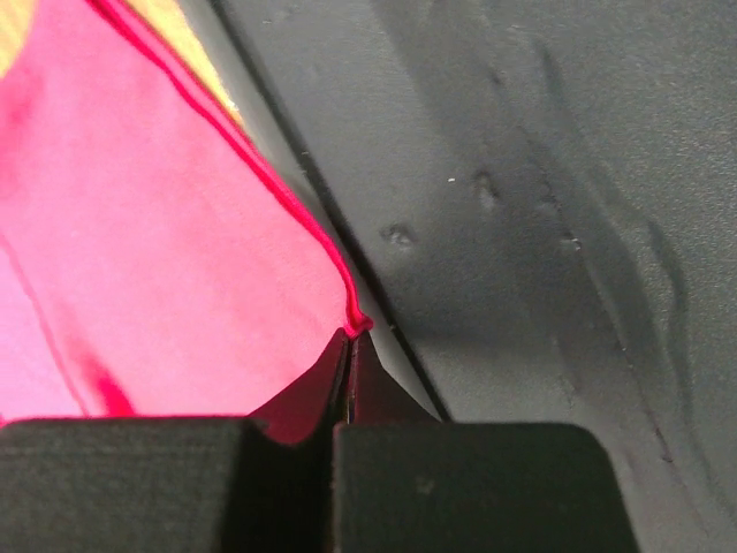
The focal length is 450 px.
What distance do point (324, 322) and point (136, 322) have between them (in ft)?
0.318

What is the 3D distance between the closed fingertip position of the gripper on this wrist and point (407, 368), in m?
0.021

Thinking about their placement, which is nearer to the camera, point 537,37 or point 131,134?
point 537,37

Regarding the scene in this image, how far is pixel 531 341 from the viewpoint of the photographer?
0.131 m

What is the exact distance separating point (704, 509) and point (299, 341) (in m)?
0.136

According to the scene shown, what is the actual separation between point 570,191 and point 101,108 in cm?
16.0

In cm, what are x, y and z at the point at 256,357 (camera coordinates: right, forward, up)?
(-4.6, 17.8, -3.0)

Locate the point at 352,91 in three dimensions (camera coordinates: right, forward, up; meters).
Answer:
(-0.005, 0.125, 0.053)

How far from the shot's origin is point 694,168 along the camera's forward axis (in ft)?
0.330

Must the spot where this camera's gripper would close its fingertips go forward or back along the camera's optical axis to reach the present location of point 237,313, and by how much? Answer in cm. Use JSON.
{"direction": "forward", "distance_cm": 2.4}

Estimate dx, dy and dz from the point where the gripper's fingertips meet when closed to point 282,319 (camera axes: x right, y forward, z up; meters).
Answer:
(-0.026, 0.016, 0.005)

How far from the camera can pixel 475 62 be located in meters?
0.110

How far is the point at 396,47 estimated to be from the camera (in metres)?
0.116

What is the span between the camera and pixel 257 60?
132 mm

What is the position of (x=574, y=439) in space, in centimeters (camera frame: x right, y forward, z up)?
(1.5, 3.3, -1.2)

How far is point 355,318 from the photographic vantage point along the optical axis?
14.5cm

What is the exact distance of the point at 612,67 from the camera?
10.0 cm

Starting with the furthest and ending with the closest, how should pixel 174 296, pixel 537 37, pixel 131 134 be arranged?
pixel 174 296
pixel 131 134
pixel 537 37

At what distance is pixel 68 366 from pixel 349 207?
19.3 cm

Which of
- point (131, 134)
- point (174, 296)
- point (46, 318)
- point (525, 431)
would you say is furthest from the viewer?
point (46, 318)

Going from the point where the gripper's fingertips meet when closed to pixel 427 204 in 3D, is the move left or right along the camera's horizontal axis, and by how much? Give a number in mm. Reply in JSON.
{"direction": "right", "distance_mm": 22}

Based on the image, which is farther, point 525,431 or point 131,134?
point 131,134

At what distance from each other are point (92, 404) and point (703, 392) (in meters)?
0.268

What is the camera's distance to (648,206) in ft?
0.351

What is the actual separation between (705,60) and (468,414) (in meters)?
0.113

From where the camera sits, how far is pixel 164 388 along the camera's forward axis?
0.210 m

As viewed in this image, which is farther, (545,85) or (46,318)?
(46,318)
